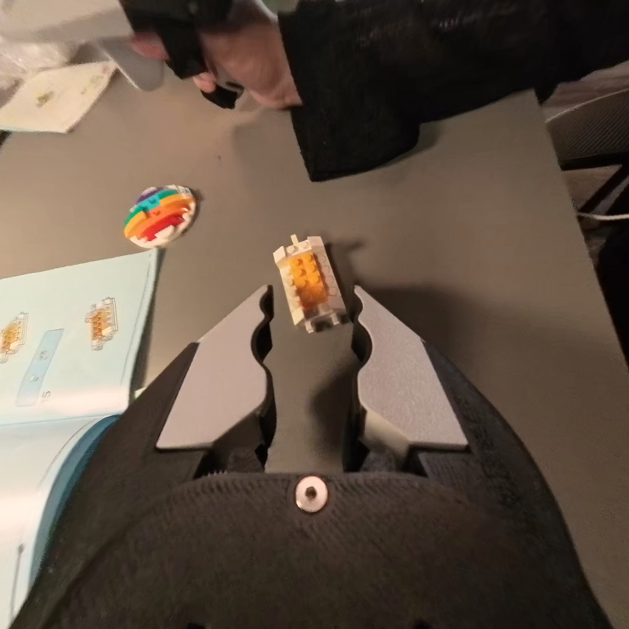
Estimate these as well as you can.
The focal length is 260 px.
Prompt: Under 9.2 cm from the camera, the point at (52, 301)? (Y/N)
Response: N

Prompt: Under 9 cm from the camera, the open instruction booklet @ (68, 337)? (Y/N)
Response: N

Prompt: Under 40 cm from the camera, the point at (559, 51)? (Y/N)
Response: Y

